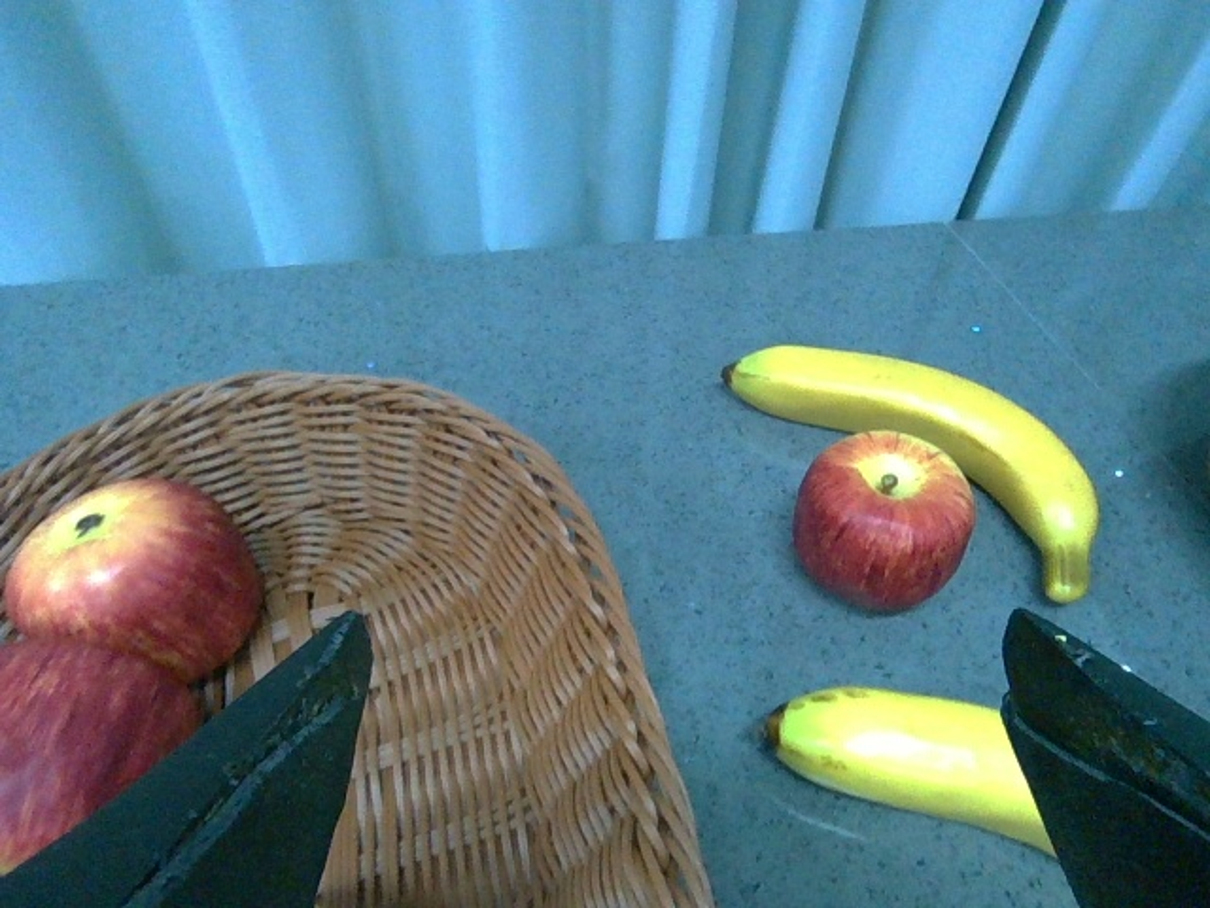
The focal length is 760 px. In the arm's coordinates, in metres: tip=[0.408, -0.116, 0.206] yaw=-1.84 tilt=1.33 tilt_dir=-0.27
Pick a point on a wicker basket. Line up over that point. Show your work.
Wicker basket: pixel (515, 780)
Where the gripper would land: below the picture
Gap right in the picture ≈ -0.032 m
Gap up in the picture ≈ 0.050 m
Picture right, in the arm's axes = (cos(yaw), sin(yaw)) = (cos(-1.84), sin(-1.84)) = (-0.266, -0.964)
Picture up, in the arm's axes = (-sin(yaw), cos(yaw)) = (0.964, -0.266)
Move = gap right · picture right + gap up · picture up = -0.032 · (-0.266, -0.964) + 0.050 · (0.964, -0.266) = (0.057, 0.018) m
Goal = tip + move = (0.408, -0.116) + (0.057, 0.018) = (0.465, -0.098) m
Length of the move = √(0.057² + 0.018²) = 0.060 m
Lined up before moving (within 0.02 m)? 0.060 ≥ 0.02, so no
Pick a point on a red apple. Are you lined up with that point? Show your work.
Red apple: pixel (883, 511)
Where the gripper would land: below the picture
Gap right in the picture ≈ 0.100 m
Gap up in the picture ≈ 0.131 m
Picture right, in the arm's axes = (cos(yaw), sin(yaw)) = (cos(-1.84), sin(-1.84)) = (-0.266, -0.964)
Picture up, in the arm's axes = (-sin(yaw), cos(yaw)) = (0.964, -0.266)
Move = gap right · picture right + gap up · picture up = 0.100 · (-0.266, -0.964) + 0.131 · (0.964, -0.266) = (0.100, -0.131) m
Goal = tip + move = (0.408, -0.116) + (0.100, -0.131) = (0.508, -0.247) m
Length of the move = √(0.100² + (-0.131)²) = 0.165 m
Lined up (within 0.02 m)? 0.165 ≥ 0.02, so no
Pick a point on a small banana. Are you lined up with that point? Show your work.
Small banana: pixel (910, 751)
Where the gripper would land: below the picture
Gap right in the picture ≈ 0.098 m
Gap up in the picture ≈ 0.054 m
Picture right, in the arm's axes = (cos(yaw), sin(yaw)) = (cos(-1.84), sin(-1.84)) = (-0.266, -0.964)
Picture up, in the arm's axes = (-sin(yaw), cos(yaw)) = (0.964, -0.266)
Move = gap right · picture right + gap up · picture up = 0.098 · (-0.266, -0.964) + 0.054 · (0.964, -0.266) = (0.026, -0.109) m
Goal = tip + move = (0.408, -0.116) + (0.026, -0.109) = (0.434, -0.225) m
Length of the move = √(0.026² + (-0.109)²) = 0.112 m
Lined up (within 0.02 m)? 0.112 ≥ 0.02, so no
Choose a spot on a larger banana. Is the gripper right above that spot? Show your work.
Larger banana: pixel (834, 388)
Where the gripper would land: below the picture
Gap right in the picture ≈ 0.110 m
Gap up in the picture ≈ 0.239 m
Picture right, in the arm's axes = (cos(yaw), sin(yaw)) = (cos(-1.84), sin(-1.84)) = (-0.266, -0.964)
Picture up, in the arm's axes = (-sin(yaw), cos(yaw)) = (0.964, -0.266)
Move = gap right · picture right + gap up · picture up = 0.110 · (-0.266, -0.964) + 0.239 · (0.964, -0.266) = (0.201, -0.170) m
Goal = tip + move = (0.408, -0.116) + (0.201, -0.170) = (0.609, -0.286) m
Length of the move = √(0.201² + (-0.170)²) = 0.263 m
Lined up (within 0.02 m)? 0.263 ≥ 0.02, so no
